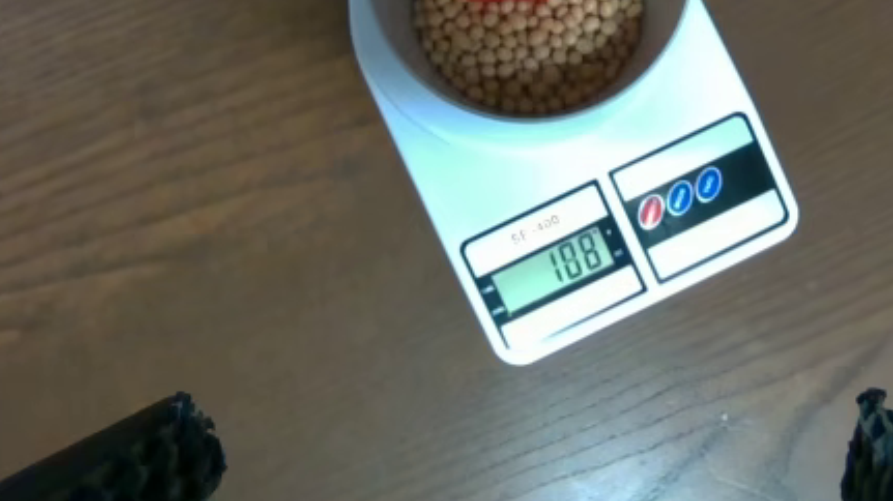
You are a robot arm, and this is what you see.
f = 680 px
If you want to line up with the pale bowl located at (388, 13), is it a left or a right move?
Going by the photo, left.
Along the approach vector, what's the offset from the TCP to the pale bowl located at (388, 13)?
Estimated 0.187m.
